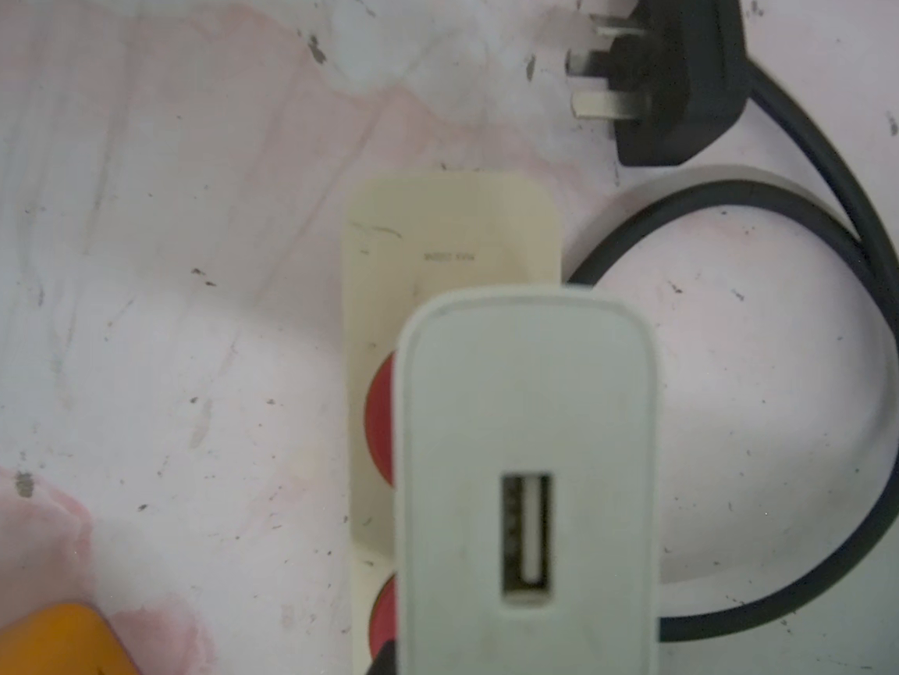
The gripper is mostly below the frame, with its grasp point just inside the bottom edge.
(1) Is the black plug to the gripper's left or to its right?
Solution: right
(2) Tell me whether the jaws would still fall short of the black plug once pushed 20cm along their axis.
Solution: no
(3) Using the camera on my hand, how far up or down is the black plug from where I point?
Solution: 9.2cm up
